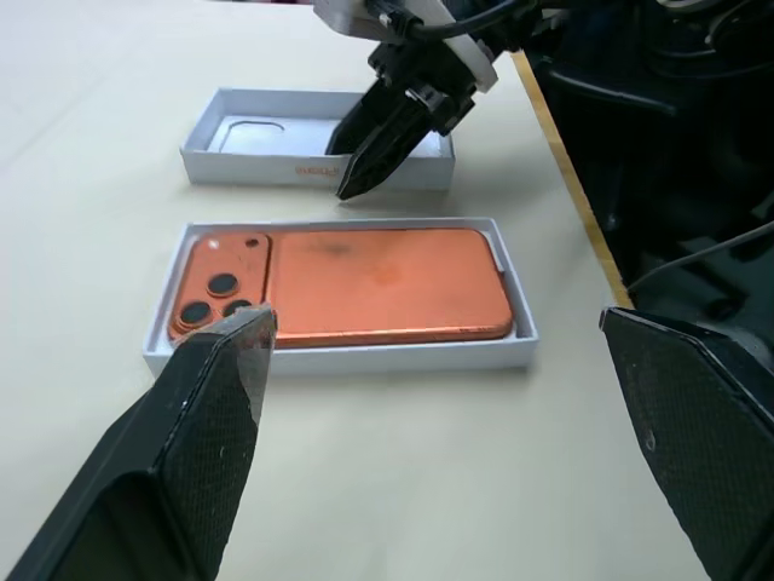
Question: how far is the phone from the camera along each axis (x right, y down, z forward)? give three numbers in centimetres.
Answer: 1.6, -0.3, 23.4

